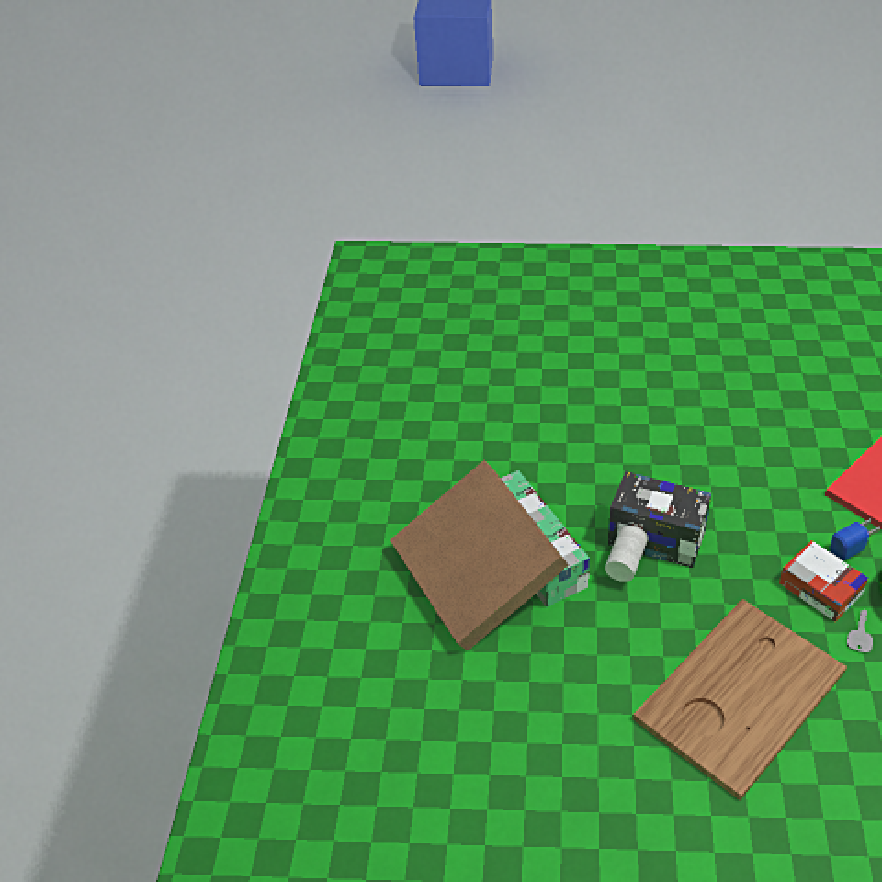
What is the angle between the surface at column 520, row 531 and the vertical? approx. 63°
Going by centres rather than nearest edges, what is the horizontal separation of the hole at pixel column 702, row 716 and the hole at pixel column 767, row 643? approx. 10.6 cm
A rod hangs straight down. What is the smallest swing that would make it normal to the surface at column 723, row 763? approx. 0°
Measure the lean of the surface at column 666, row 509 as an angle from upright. approx. 89°
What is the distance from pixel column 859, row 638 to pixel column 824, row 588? approx. 5.7 cm
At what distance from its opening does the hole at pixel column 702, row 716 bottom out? approx. 0.7 cm
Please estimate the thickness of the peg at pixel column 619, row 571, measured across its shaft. approx. 3.0 cm
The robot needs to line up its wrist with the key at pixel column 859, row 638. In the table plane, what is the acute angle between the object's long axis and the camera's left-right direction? approx. 67°
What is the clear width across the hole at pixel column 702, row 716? approx. 3.9 cm
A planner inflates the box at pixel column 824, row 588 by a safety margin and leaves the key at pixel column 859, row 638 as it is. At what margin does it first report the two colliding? approx. 1.1 cm
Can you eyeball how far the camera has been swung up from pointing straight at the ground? approx. 45°
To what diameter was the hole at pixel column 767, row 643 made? approx. 1.6 cm
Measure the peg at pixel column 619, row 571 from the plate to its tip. approx. 5.0 cm
